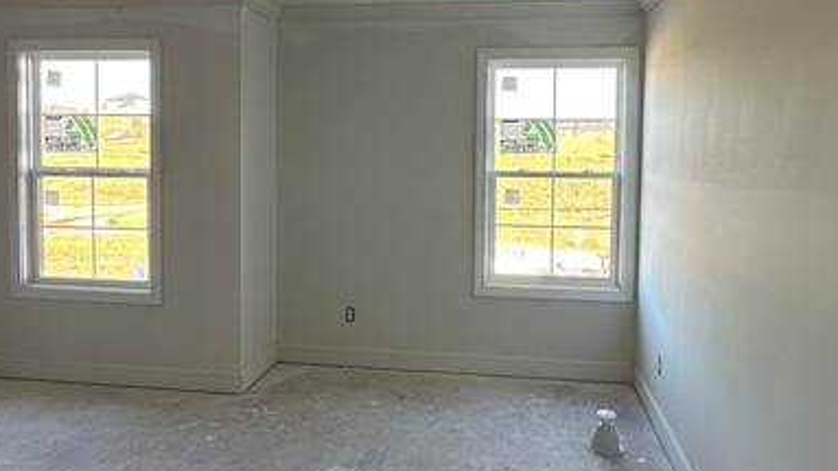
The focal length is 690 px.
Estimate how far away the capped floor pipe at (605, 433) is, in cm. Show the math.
Edges: (599, 409), (609, 458)
True size ≈ 25.2 cm
Size in pixels = sqrt((609 - 599)^2 + (458 - 409)^2) = 50 px
Distance from the camera = focal length * true size / size in pixels = 690 * 25.2 / 50 = 347.8 cm
